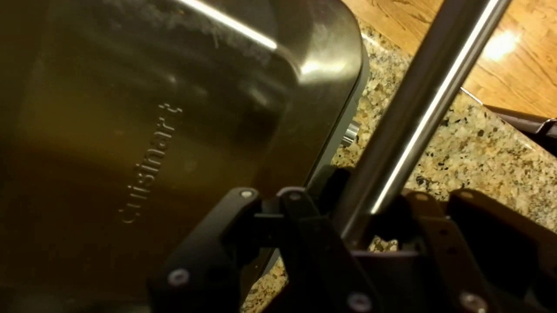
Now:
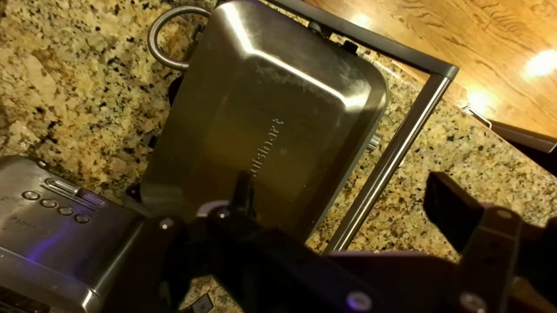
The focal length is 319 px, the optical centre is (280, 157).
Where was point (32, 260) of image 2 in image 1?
out of view
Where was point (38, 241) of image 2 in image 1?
out of view
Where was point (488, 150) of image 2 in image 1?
[489, 135]
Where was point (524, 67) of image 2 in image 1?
[492, 45]
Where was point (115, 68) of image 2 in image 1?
out of view
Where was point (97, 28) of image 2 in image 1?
out of view
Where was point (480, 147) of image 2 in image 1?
[480, 131]
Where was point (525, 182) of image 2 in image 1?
[531, 172]
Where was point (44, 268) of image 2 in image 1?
out of view
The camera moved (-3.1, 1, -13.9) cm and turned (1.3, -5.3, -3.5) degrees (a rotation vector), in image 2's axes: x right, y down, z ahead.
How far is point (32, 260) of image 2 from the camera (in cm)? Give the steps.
Same point in image 1: out of view, so can't triangulate
Depth ~ 36.2 cm
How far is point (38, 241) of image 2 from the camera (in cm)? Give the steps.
Same point in image 1: out of view, so can't triangulate
Depth ~ 38.4 cm
